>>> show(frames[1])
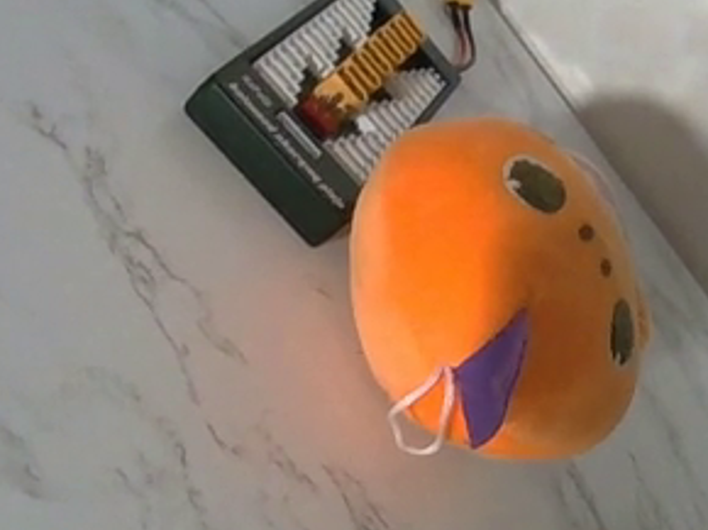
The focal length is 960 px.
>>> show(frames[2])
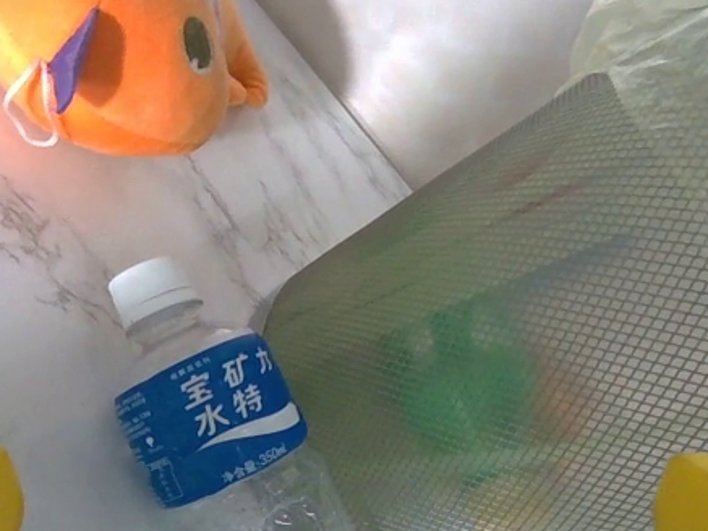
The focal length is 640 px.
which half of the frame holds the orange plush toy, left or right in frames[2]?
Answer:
left
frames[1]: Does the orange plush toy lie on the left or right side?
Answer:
right
